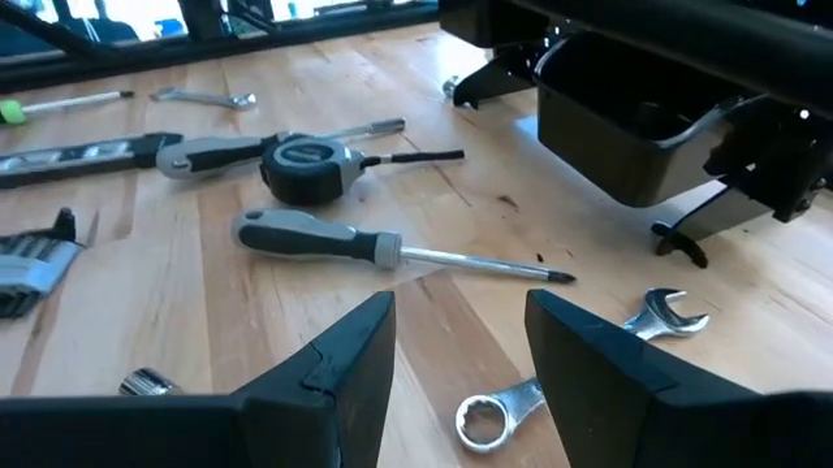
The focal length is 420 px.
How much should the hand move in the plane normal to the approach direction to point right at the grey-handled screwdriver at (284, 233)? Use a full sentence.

It's 3.6 inches left and 1.1 inches down in the gripper's frame.

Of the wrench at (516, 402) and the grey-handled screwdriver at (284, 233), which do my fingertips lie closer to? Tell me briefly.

The answer is the wrench.

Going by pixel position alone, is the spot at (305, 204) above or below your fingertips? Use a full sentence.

In the image, the spot at (305, 204) is above the fingertips.

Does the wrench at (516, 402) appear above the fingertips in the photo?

No.

